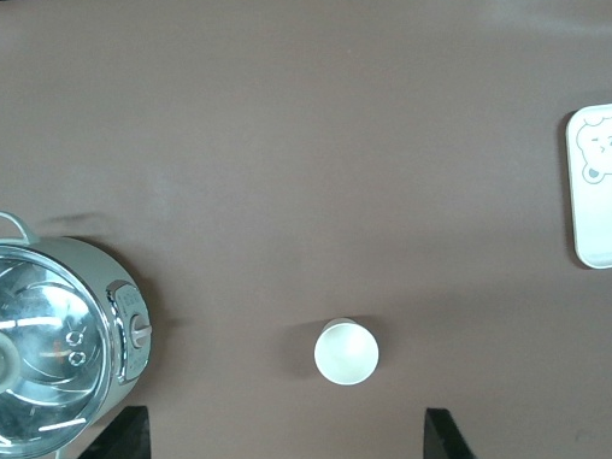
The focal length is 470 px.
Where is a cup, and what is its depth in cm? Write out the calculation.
Position in the image: (345, 348)
Endpoints: (319, 337), (374, 370)
Apparent size = √((374 - 319)² + (370 - 337)²) = 64 px
Actual size ≈ 7.7 cm
Distance from the camera = focal length · actual size / apparent size = 470 · 7.7 / 64 = 56.5 cm
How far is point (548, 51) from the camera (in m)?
0.629
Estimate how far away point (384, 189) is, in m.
0.637
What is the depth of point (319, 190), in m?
0.635
